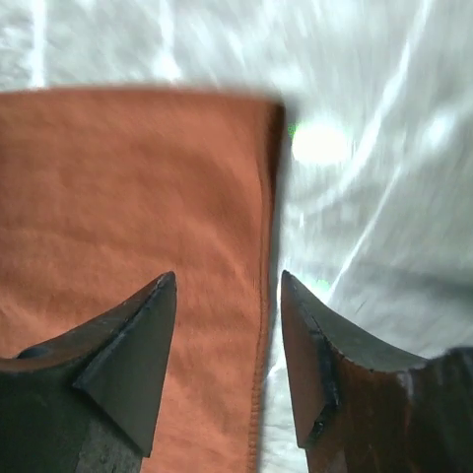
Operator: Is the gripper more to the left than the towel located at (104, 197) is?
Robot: No.
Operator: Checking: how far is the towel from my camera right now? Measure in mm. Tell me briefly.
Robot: That's 262 millimeters.
